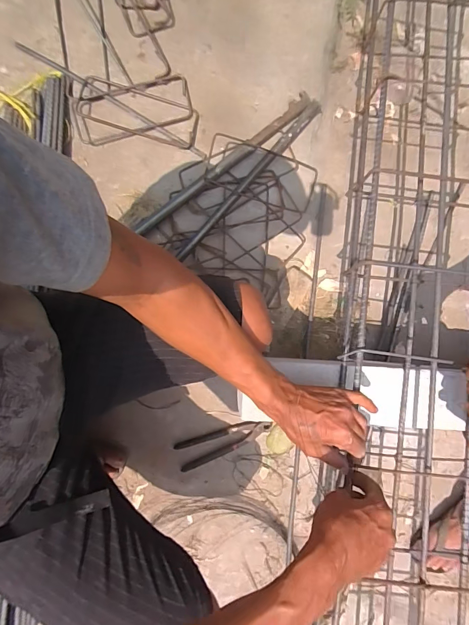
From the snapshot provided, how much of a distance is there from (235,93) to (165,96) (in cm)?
14.1

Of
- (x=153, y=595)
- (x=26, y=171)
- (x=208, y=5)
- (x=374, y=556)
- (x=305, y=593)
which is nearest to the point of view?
(x=26, y=171)

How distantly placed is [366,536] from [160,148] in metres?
0.747

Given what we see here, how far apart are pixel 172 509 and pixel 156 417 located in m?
0.191

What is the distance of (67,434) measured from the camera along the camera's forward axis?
1.641 ft

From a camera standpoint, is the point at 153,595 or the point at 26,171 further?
the point at 153,595

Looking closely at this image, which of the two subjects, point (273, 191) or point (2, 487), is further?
point (273, 191)

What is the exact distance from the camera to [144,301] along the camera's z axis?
38.5 centimetres

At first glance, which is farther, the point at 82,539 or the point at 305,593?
the point at 82,539

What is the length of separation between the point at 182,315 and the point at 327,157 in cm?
58.4

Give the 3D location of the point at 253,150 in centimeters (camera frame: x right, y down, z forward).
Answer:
(3.8, -33.1, 73.1)

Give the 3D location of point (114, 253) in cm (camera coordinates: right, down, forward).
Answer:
(-11.2, -5.5, 33.2)

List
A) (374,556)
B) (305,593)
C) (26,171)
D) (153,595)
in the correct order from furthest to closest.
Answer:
(153,595)
(374,556)
(305,593)
(26,171)

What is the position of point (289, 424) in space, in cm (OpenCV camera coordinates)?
(7.2, 14.7, 46.9)

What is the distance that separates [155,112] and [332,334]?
0.599 meters

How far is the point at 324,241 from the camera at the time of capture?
0.806 metres

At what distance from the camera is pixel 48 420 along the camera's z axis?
0.393m

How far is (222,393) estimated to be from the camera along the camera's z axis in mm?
806

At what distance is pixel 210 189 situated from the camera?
755 millimetres

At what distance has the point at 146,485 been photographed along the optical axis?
77.3 cm

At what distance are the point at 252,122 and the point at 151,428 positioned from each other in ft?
2.225

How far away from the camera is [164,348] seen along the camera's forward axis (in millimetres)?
492

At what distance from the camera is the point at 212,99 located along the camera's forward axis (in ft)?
2.361
